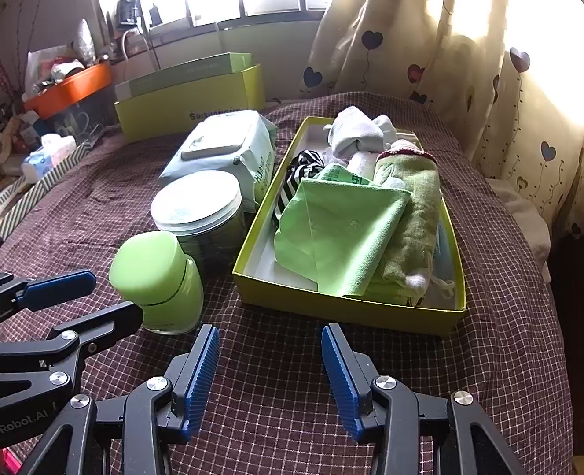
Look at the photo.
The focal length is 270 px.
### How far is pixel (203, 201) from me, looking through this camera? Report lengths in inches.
About 7.3 inches.

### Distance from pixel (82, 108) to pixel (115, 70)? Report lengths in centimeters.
Best guess: 14.8 centimeters.

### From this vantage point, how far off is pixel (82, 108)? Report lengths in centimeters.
Looks like 52.7 centimeters.

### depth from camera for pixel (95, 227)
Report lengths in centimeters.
Depth: 27.1 centimeters.

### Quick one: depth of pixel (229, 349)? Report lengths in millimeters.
That's 163 millimeters.

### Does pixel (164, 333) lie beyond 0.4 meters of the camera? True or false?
False

